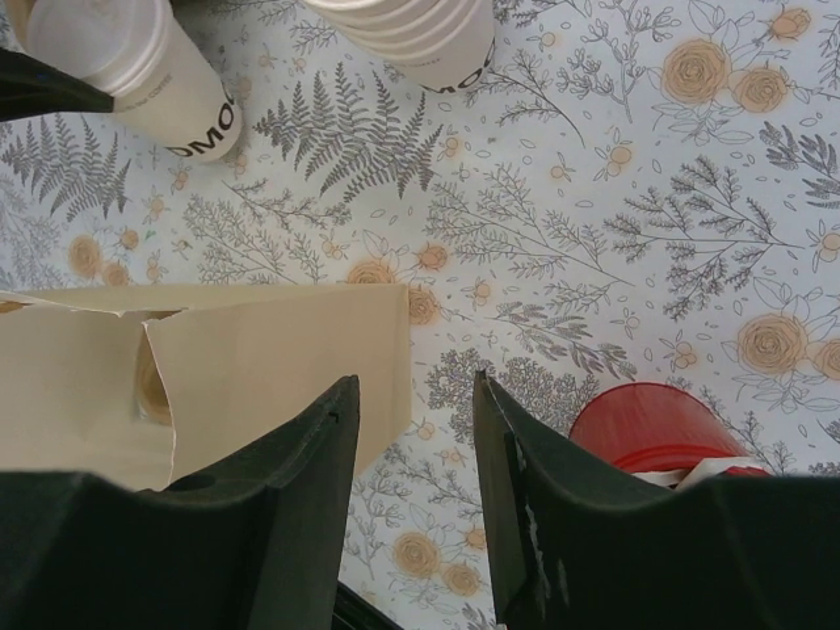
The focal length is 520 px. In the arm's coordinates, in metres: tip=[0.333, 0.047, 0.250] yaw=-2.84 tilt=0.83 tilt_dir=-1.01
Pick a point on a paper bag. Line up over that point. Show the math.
Paper bag: pixel (243, 355)
Where the gripper would land: (509, 322)
Offset right in the picture ≈ -0.067 m
Offset up in the picture ≈ 0.005 m (measured parallel to the ground, though from here the point appears below the landing spot)
Picture right, in the arm's axes = (cos(yaw), sin(yaw)) = (cos(-2.84), sin(-2.84)) = (-0.955, -0.297)
Picture up, in the arm's axes = (-sin(yaw), cos(yaw)) = (0.297, -0.955)
Move = offset right × picture right + offset up × picture up = -0.067 × (-0.955, -0.297) + 0.005 × (0.297, -0.955) = (0.065, 0.015) m
New position = tip + move = (0.333, 0.047) + (0.065, 0.015) = (0.398, 0.062) m
Distance to move = √(0.065² + 0.015²) = 0.067 m
Lined up already (within 0.02 m)? 0.067 ≥ 0.02, so no
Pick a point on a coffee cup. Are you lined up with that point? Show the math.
Coffee cup: pixel (126, 46)
Where the gripper would land: (509, 322)
Offset right in the picture ≈ -0.202 m
Offset up in the picture ≈ 0.165 m
Picture right, in the arm's axes = (cos(yaw), sin(yaw)) = (cos(-2.84), sin(-2.84)) = (-0.955, -0.297)
Picture up, in the arm's axes = (-sin(yaw), cos(yaw)) = (0.297, -0.955)
Move = offset right × picture right + offset up × picture up = -0.202 × (-0.955, -0.297) + 0.165 × (0.297, -0.955) = (0.242, -0.098) m
New position = tip + move = (0.333, 0.047) + (0.242, -0.098) = (0.575, -0.051) m
Distance to move = √(0.242² + (-0.098)²) = 0.261 m
Lined up (within 0.02 m)? 0.261 ≥ 0.02, so no
